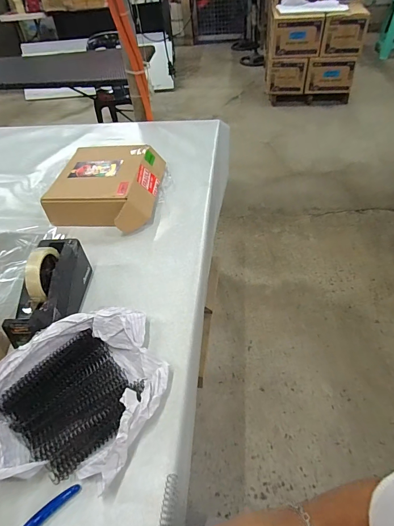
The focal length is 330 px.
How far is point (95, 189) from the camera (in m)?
0.792
